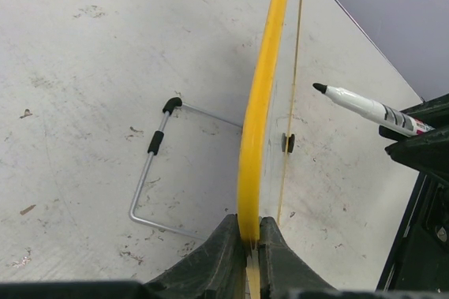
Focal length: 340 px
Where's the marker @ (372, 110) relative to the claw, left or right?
right

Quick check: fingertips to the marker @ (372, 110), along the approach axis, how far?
2.3 in

